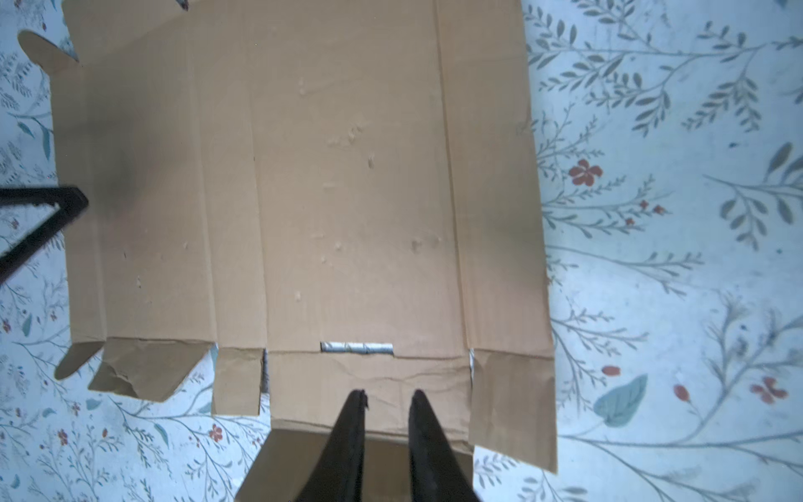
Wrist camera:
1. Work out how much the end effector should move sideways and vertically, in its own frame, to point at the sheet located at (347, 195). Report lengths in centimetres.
2.6 centimetres to the left, then 2.6 centimetres up
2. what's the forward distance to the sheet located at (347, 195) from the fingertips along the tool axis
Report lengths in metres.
0.135 metres
